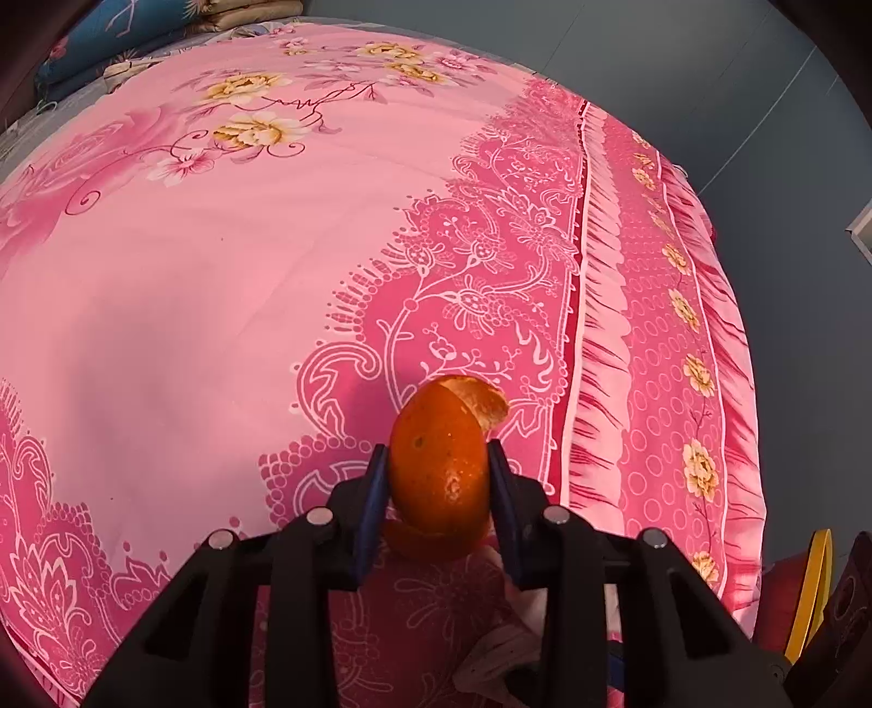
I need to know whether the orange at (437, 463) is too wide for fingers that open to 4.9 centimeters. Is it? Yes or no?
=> No
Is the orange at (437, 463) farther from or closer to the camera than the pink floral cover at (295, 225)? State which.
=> Closer
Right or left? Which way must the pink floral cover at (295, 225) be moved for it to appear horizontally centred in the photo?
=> Right
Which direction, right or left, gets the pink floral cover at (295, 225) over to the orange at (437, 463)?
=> Right
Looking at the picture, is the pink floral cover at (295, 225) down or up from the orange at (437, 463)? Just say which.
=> Up
